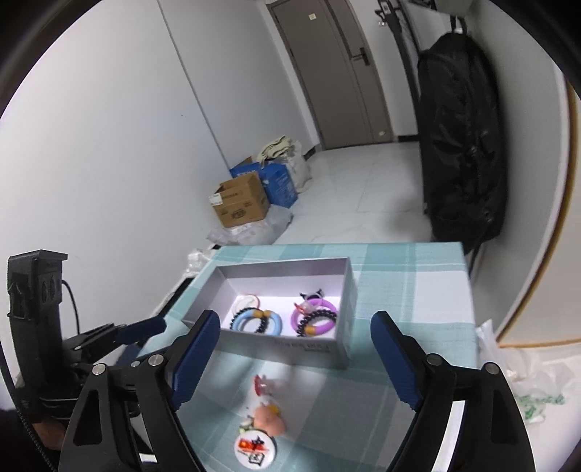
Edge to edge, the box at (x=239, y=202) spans twenty-nine centimetres.
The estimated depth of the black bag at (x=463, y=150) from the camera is twenty-six centimetres.
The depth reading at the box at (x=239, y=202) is one hundred twelve centimetres.
